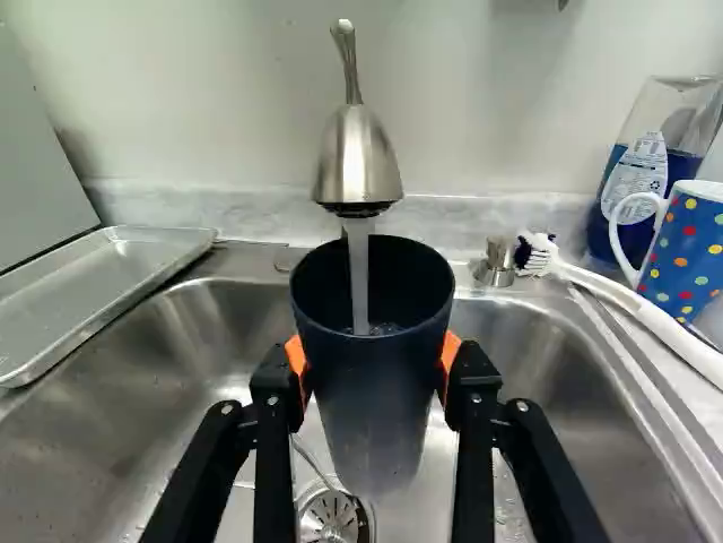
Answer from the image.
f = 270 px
| viewer distance to the metal tray seen at (96, 283) | 364 mm |
| distance between the white-handled brush seen at (632, 296) and pixel (271, 494) | 384 mm |
| camera-to-tap seen at (358, 160) distance | 134 mm |
| camera depth of the drain seen at (331, 518) | 322 mm |
| more distant of pixel (383, 489) / the bottle seen at (635, 187) | The bottle seen at (635, 187) |
| real distance the drain seen at (331, 518) to the sink seen at (119, 437) | 266 mm |
| d(the bottle seen at (635, 187), the tap seen at (358, 160)) | 350 mm |
